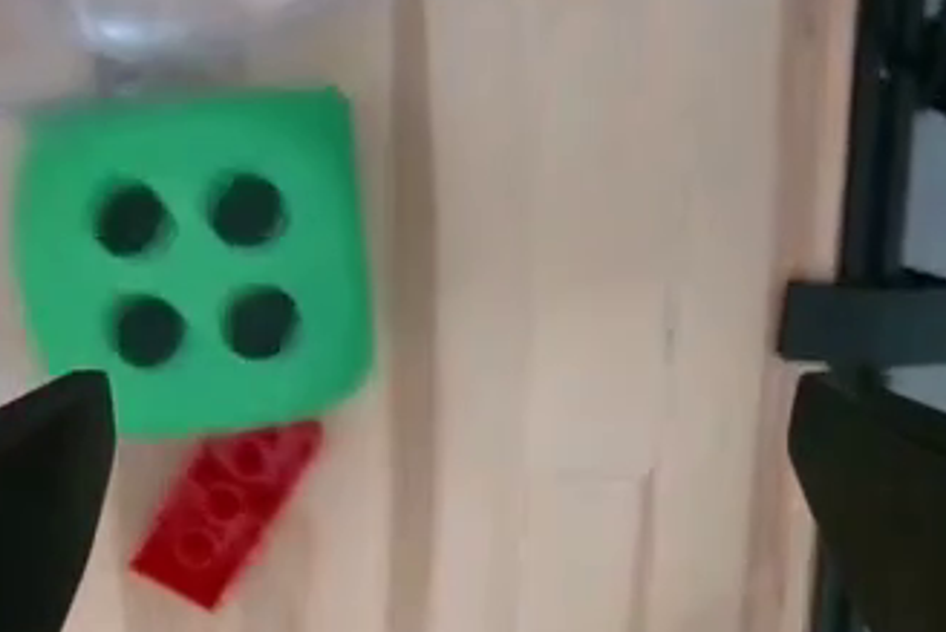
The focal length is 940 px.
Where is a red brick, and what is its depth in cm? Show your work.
Pixel: (223, 509)
Edges: (179, 472), (273, 524)
Span in the image = sqrt((273 - 179)^2 + (524 - 472)^2) = 107 px
Physical span: about 3.2 cm
Depth = focal length * physical span / span in the image = 940 * 3.2 / 107 = 28.1 cm
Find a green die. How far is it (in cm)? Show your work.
Pixel: (191, 264)
Edges: (17, 282), (364, 247)
Span in the image = sqrt((364 - 17)^2 + (282 - 247)^2) = 349 px
Physical span: about 8.0 cm
Depth = focal length * physical span / span in the image = 940 * 8.0 / 349 = 21.5 cm
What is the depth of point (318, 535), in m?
0.304
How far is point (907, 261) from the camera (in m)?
0.297
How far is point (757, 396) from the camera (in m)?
0.302
